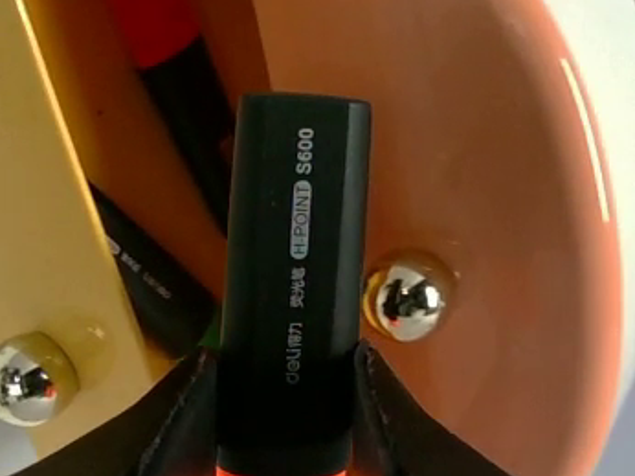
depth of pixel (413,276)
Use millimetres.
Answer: 170 millimetres.
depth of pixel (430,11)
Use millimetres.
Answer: 153 millimetres.
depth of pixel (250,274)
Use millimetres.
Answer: 136 millimetres.
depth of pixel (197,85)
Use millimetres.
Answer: 243 millimetres.
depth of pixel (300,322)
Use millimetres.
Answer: 137 millimetres.
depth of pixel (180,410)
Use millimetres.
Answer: 106 millimetres.
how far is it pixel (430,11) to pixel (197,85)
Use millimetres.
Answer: 111 millimetres.
